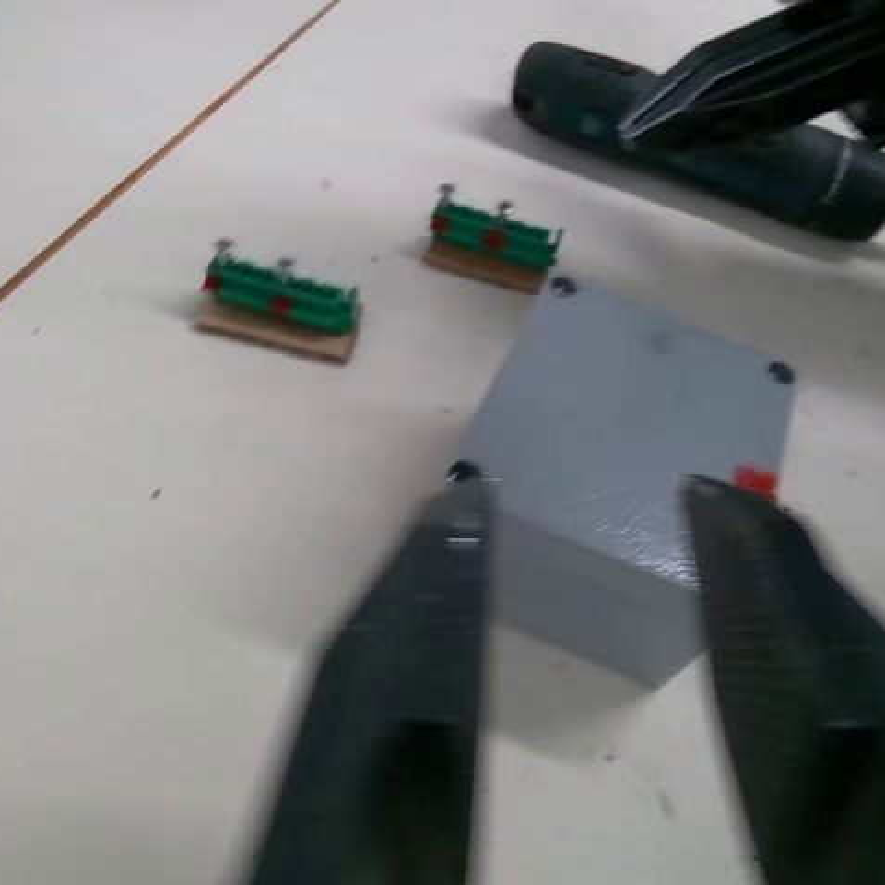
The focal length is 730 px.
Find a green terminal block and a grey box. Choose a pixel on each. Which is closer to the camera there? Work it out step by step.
Green terminal block: pixel (262, 290), depth ≈ 23.0 cm
Grey box: pixel (614, 401), depth ≈ 17.6 cm
Depths: 17.6 < 23.0
Closer: grey box
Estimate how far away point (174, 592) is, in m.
0.189
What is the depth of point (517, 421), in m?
0.167
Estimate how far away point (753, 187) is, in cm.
30.5
